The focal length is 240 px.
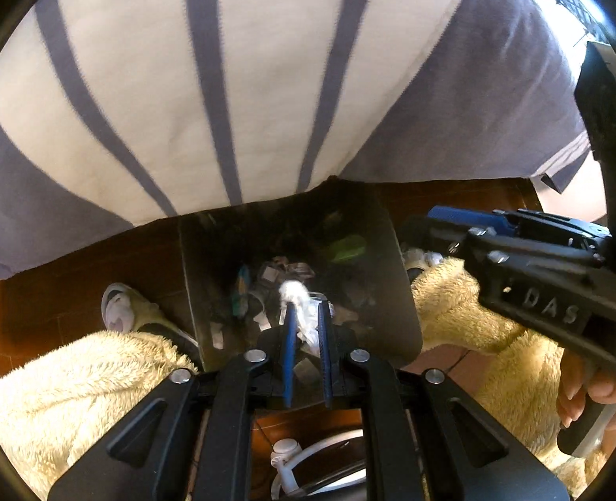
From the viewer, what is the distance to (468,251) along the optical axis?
0.084 meters

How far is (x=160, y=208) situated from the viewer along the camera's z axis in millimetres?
157

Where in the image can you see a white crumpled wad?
[296,294]

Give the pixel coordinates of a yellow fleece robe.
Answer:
(71, 388)

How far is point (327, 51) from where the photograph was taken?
75 mm

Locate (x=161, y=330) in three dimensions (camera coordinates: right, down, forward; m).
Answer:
(-0.214, 0.117, 0.295)

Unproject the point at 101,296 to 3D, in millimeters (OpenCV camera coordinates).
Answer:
(-372, 84, 316)

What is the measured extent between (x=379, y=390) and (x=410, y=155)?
7.36 inches

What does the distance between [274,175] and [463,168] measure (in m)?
0.215

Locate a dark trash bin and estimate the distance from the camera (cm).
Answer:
(402,309), 21.8 cm

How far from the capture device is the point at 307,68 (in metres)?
0.083

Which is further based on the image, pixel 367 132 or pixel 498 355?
pixel 498 355

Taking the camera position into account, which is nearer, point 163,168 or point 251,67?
point 251,67

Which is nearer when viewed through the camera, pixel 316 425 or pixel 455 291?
pixel 455 291

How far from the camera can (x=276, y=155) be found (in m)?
0.140

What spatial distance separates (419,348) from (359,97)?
21.1 centimetres

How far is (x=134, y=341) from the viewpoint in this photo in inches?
8.23

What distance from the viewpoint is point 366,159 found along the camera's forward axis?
18.9cm

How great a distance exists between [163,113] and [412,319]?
243 mm

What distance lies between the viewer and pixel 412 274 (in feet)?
1.339
